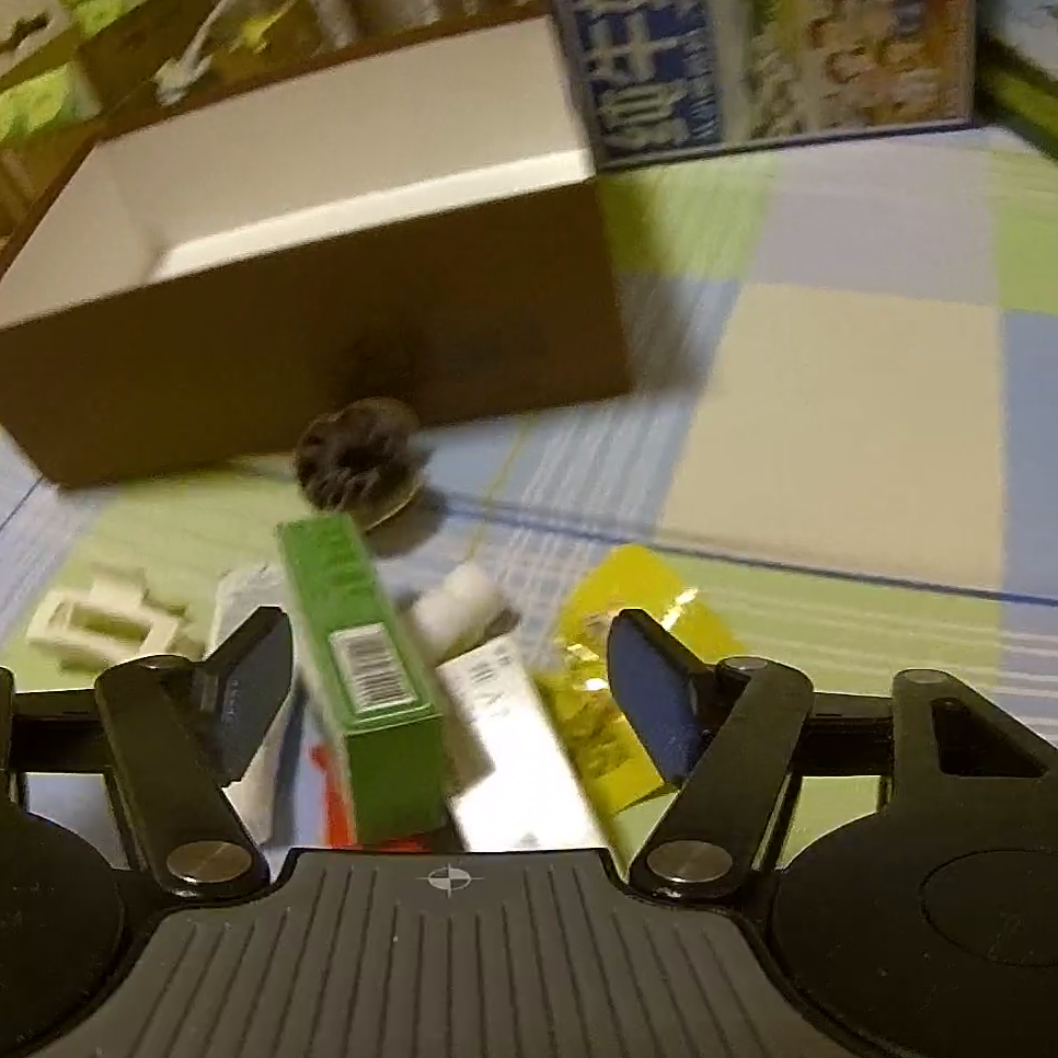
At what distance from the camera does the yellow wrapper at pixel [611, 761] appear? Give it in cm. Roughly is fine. 26 cm.
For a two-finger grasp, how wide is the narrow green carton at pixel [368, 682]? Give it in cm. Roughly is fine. 3 cm.
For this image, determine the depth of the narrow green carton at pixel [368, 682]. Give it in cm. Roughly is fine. 23 cm.
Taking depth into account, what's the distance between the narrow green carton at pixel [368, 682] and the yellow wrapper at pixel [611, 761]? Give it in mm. 92 mm.
